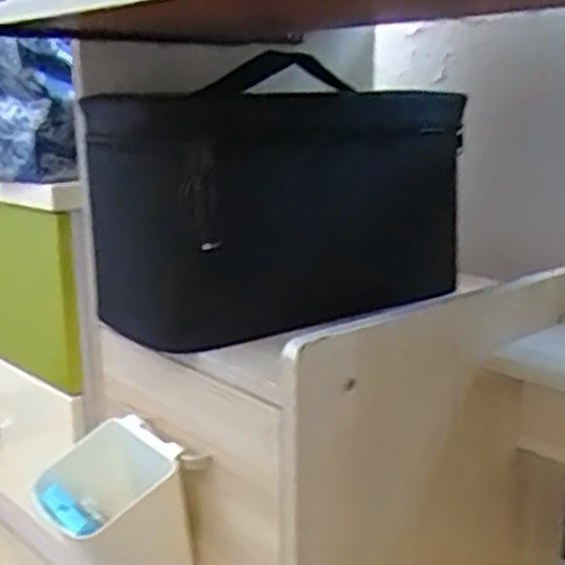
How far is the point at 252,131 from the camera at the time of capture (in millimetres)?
673

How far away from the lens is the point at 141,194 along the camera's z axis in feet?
2.167

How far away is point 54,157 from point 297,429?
360mm

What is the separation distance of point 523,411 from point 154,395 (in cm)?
32.9

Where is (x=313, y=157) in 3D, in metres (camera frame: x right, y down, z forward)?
(0.027, -0.108, 0.680)

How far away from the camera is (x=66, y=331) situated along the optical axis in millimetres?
765

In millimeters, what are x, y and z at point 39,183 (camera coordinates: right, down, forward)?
(-226, -92, 720)

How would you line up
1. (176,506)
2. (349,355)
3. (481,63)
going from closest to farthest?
(349,355), (176,506), (481,63)

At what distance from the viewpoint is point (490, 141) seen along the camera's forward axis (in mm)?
1093

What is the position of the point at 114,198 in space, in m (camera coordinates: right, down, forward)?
(-0.150, -0.075, 0.690)

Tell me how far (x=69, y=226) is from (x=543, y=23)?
0.491 metres

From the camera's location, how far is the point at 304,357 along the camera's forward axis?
1.737 feet

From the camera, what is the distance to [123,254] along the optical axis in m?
0.699

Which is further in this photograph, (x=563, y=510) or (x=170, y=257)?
(x=563, y=510)

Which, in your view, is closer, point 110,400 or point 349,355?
point 349,355

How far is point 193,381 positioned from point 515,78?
1.767 ft

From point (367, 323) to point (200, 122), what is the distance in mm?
234

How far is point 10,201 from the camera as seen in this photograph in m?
0.764

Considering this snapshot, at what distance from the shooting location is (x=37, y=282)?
77.5 centimetres

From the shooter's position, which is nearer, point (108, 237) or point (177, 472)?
point (177, 472)

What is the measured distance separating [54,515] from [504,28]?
65.8cm

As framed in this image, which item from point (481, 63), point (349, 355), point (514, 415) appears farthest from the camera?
point (481, 63)

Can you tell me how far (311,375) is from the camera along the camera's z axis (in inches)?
21.22
